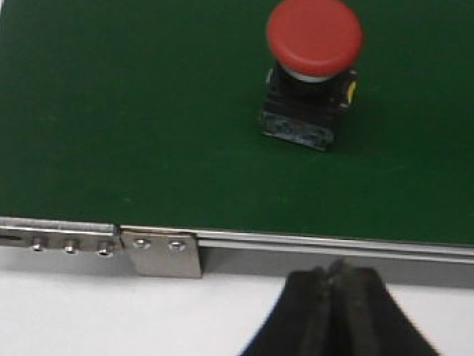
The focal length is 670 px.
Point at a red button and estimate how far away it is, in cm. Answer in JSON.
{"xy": [313, 31], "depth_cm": 26.4}
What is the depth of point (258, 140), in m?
0.33
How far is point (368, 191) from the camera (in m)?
0.32
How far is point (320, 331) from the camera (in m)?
0.10
